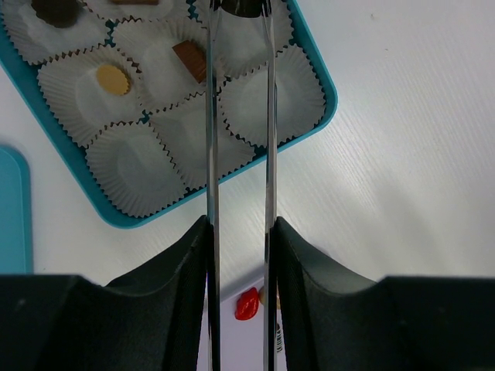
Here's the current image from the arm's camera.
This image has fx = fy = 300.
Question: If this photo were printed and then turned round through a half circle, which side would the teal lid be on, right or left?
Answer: right

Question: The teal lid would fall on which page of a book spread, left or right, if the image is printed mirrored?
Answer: right

